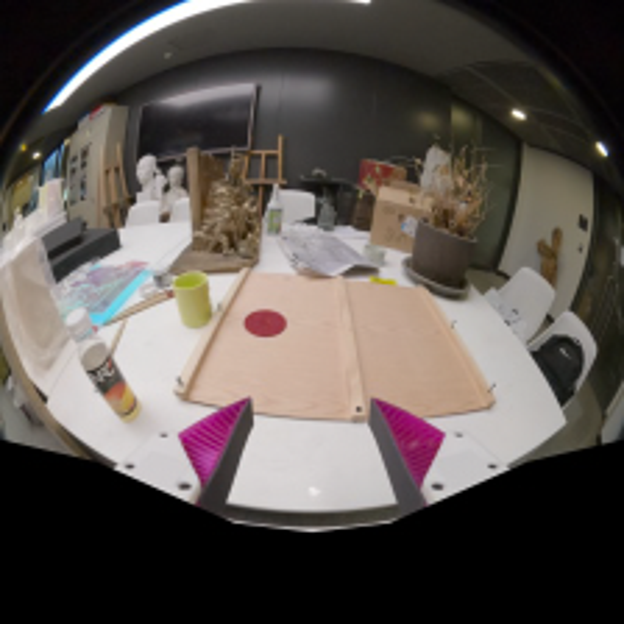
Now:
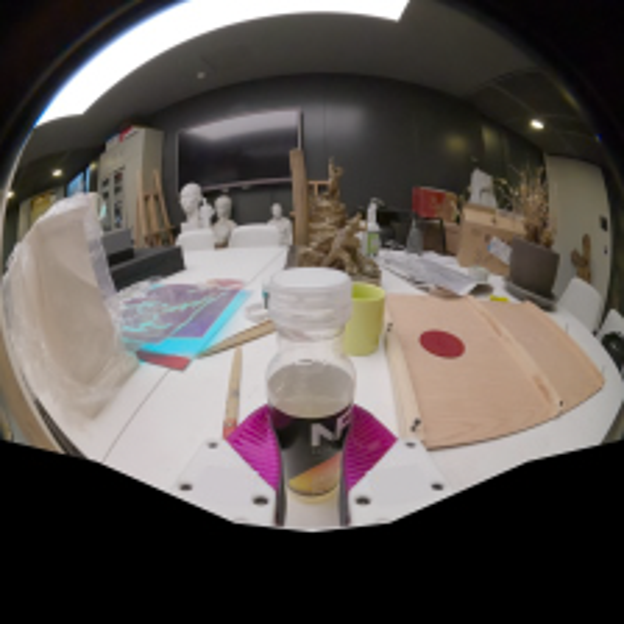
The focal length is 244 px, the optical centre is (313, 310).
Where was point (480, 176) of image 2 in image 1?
[438, 153]
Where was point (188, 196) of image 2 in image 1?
[143, 168]
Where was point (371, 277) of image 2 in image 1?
[244, 257]
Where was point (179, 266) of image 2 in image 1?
[116, 245]
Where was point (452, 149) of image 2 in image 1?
[417, 125]
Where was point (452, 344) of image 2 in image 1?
[275, 324]
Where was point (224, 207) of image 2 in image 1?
[176, 176]
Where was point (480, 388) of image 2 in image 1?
[268, 367]
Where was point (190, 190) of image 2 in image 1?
[146, 162]
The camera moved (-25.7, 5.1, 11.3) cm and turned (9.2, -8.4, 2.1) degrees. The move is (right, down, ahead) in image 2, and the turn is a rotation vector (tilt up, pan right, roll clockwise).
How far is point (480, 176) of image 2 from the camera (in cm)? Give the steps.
Match in image 1: (438, 153)
Lens distortion: too large to triangulate
Estimated depth ≈ 173.8 cm
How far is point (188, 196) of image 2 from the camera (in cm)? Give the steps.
Match in image 1: (143, 168)
Lens distortion: too large to triangulate
Estimated depth ≈ 211.2 cm
